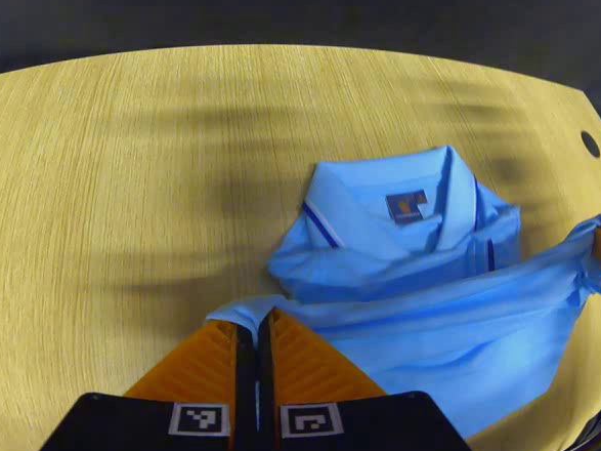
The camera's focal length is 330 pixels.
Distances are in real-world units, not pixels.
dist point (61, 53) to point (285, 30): 28.0 centimeters.
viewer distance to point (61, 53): 26.3 centimeters.
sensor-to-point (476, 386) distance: 22.6 centimeters.
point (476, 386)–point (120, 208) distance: 35.7 centimeters.
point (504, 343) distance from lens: 23.6 centimeters.
